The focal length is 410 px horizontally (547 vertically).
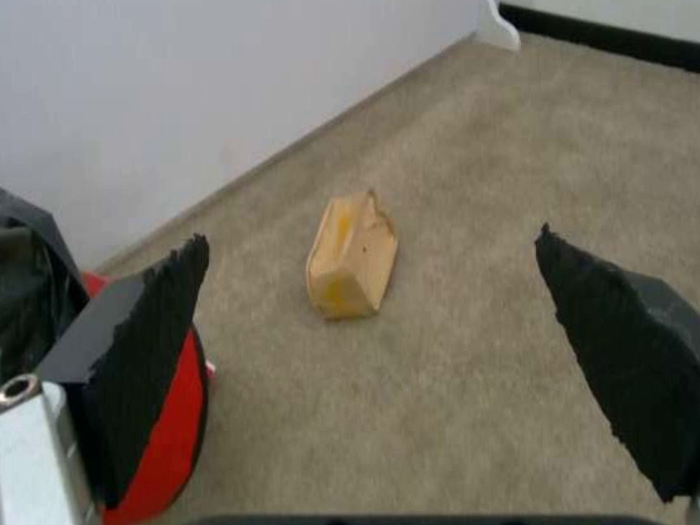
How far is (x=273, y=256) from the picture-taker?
720mm

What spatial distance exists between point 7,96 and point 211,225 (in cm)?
33.9

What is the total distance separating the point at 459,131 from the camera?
912 millimetres

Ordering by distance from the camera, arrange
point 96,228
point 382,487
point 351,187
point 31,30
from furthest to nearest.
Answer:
point 351,187
point 96,228
point 31,30
point 382,487

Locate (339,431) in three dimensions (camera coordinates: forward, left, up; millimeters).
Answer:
(518, 14, -160)

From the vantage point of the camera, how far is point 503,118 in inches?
36.50

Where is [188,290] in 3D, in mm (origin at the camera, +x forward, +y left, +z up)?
(111, 44, -6)

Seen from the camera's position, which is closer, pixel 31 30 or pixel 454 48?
pixel 31 30

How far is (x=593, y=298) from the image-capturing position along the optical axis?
0.323 feet

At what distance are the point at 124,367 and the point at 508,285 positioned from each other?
0.622 meters

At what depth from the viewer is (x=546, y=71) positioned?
1044 mm

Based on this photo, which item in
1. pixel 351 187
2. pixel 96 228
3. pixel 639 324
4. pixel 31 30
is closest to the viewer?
pixel 639 324

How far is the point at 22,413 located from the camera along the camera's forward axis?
6.4 cm

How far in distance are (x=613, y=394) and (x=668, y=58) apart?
120.1 cm

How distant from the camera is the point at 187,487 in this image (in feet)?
1.625

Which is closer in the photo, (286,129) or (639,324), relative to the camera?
(639,324)

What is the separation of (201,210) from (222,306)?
0.232 metres

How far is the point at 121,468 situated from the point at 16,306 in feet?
0.876

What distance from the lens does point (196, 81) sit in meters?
0.726

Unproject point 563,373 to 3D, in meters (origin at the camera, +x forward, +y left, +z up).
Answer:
(0.533, -0.276, -0.108)

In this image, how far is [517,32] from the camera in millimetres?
1147

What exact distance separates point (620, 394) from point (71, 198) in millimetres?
775

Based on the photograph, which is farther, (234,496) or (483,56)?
(483,56)
